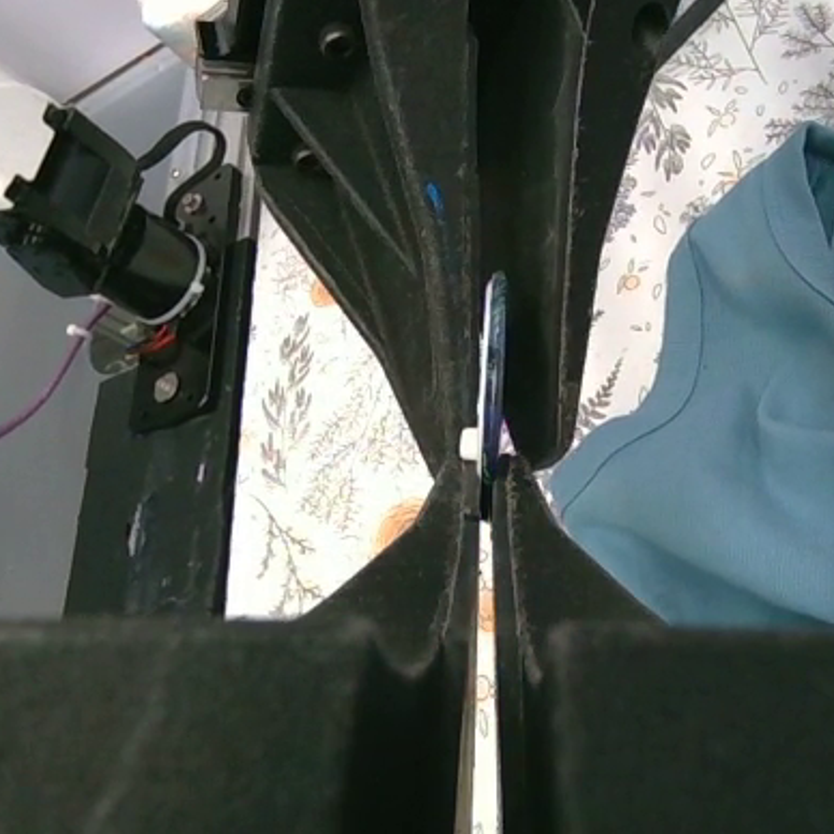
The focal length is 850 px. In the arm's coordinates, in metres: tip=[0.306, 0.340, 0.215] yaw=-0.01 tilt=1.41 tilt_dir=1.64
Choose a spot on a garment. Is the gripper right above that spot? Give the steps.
Garment: pixel (770, 495)
Spot straight below the gripper: (489, 474)
Gap right in the picture ≈ 0.021 m
Gap up in the picture ≈ 0.049 m, ignoring height (the point only appears below the landing spot because of the viewpoint)
Picture right, in the arm's axes = (cos(yaw), sin(yaw)) = (cos(-0.01), sin(-0.01)) = (1.000, -0.010)
Picture up, in the arm's axes = (-sin(yaw), cos(yaw)) = (0.010, 1.000)
Move = gap right × picture right + gap up × picture up = 0.021 × (1.000, -0.010) + 0.049 × (0.010, 1.000) = (0.021, 0.049) m
Target = tip + move = (0.306, 0.340) + (0.021, 0.049) = (0.327, 0.389) m
Distance to move = √(0.021² + 0.049²) = 0.053 m
Lined up (within 0.02 m)? 0.053 ≥ 0.02, so no
